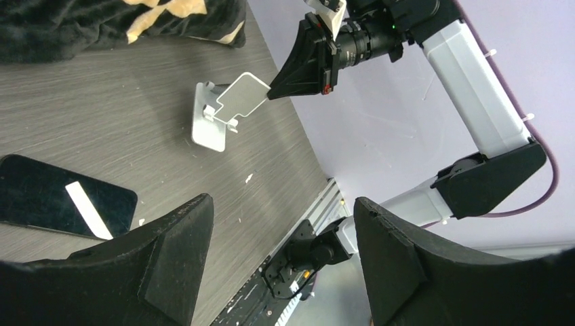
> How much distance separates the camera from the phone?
33.0 cm from the camera.
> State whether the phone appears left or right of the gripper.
Left, I think.
